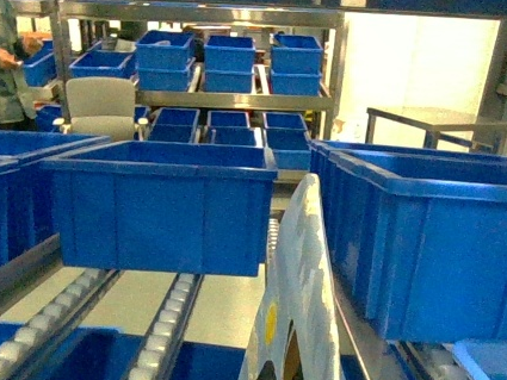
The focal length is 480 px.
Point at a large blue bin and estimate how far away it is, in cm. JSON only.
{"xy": [146, 206], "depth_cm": 71.5}
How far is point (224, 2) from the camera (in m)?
0.946
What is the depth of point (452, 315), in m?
0.500
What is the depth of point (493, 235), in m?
0.468
